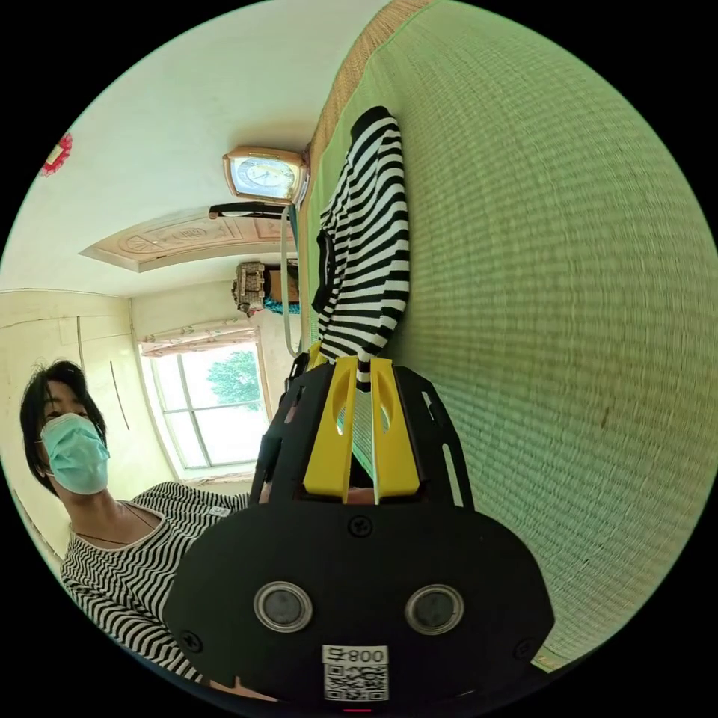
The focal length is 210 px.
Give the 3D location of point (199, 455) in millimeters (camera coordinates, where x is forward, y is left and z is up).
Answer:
(2991, 3016, -1716)

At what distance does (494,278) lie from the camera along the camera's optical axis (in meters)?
0.100

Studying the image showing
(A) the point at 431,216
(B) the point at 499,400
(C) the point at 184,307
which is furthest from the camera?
(C) the point at 184,307

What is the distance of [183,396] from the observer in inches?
106.45

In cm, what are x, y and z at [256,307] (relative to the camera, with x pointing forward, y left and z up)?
(222.2, 121.2, 64.8)

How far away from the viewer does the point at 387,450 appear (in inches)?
2.76

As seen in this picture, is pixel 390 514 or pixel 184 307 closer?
pixel 390 514

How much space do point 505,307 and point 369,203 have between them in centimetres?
20.6

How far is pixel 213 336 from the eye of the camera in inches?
98.65

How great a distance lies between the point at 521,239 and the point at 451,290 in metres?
0.061

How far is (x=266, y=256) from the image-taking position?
1.871 metres

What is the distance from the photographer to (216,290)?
240.0 cm

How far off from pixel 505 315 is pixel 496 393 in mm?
46

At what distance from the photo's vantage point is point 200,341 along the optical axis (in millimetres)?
2467

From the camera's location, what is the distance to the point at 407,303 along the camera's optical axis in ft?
0.601

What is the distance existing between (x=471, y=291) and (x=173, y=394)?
13.473ft

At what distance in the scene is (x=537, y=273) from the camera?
75mm

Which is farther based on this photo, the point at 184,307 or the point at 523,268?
the point at 184,307

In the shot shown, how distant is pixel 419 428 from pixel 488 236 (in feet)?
0.375

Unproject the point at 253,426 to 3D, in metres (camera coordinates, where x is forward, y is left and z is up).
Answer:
(3.219, 1.843, -1.086)

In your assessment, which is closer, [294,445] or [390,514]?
[390,514]

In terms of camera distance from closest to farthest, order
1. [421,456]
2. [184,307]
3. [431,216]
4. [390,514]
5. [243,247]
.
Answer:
[390,514]
[421,456]
[431,216]
[243,247]
[184,307]

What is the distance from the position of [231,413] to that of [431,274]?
3.746 metres
